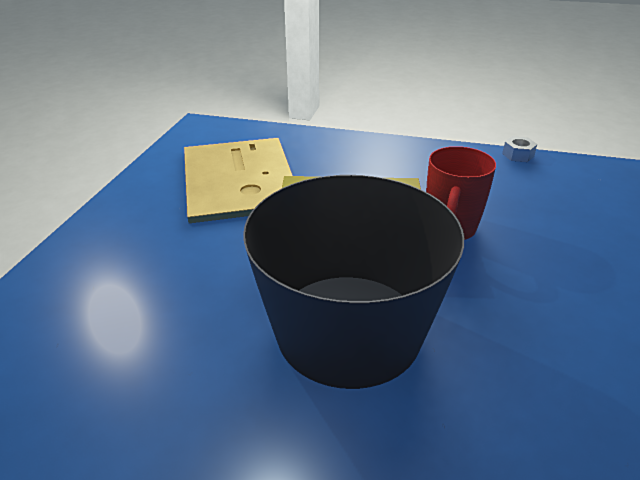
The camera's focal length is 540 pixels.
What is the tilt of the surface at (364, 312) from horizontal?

82°

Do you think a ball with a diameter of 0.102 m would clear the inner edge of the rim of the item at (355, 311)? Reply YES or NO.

YES

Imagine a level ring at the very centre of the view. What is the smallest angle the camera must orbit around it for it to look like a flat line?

36°

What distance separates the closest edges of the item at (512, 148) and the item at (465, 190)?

0.167 m

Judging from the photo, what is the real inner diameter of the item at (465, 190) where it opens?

0.068 m

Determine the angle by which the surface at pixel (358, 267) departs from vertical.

11°

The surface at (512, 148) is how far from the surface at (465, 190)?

0.238 m

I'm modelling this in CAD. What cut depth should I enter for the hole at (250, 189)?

0.004 m

